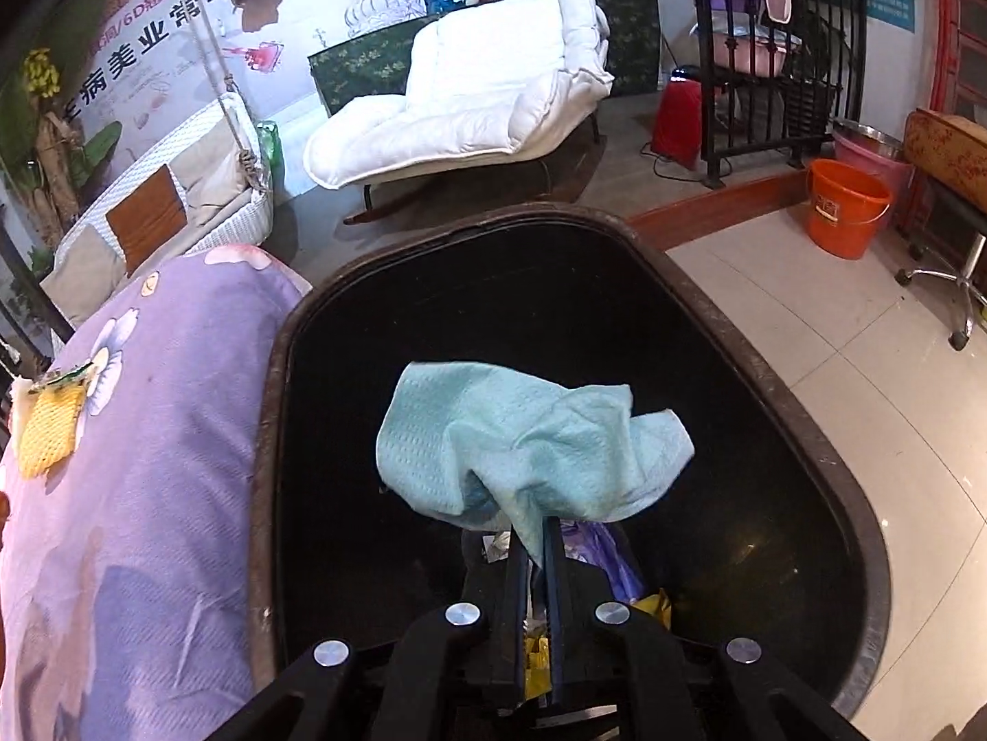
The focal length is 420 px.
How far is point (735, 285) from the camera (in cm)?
101.9
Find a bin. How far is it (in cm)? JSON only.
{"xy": [265, 423], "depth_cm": 16.2}
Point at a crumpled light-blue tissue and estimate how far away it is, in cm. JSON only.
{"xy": [526, 436], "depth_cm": 11.3}
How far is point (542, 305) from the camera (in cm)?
27.2
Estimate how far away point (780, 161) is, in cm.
115.0
